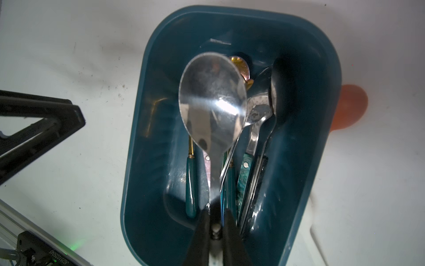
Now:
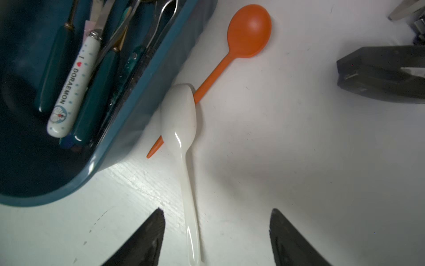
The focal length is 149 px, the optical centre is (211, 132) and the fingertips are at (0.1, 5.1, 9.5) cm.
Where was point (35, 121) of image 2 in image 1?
[191, 225]
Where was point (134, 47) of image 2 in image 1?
[242, 158]
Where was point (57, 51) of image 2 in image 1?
[190, 176]
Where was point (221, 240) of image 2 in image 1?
out of view
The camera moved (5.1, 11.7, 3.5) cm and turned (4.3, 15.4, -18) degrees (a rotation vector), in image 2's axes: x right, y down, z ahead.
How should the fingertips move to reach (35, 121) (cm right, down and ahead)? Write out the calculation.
In image 1: (191, 225)
Lens distortion: small, but non-square pixels can throw off triangulation
Estimated depth ≈ 13.4 cm
Right of the camera = (x - centre x) * depth / focal length = (35 - 211) * 13.4 / 149 = -15.8 cm
Down from the camera = (y - centre y) * depth / focal length = (121 - 132) * 13.4 / 149 = -1.0 cm
From the fingertips = (right, down, depth) - fingertips = (-15.8, -1.0, 13.4) - (0.1, 5.1, 9.5) = (-15.9, -6.1, 3.9) cm
Is that point where the fingertips would close? no
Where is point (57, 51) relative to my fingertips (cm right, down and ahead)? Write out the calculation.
In image 1: (190, 176)
Lens distortion: small, but non-square pixels can throw off triangulation
Estimated depth ≈ 13.8 cm
Right of the camera ≈ -14.4 cm
Down from the camera ≈ -7.0 cm
From the fingertips = (right, down, depth) - fingertips = (-14.4, -7.0, 13.8) - (0.1, 5.1, 9.5) = (-14.5, -12.1, 4.3) cm
Is that point where the fingertips would close? no
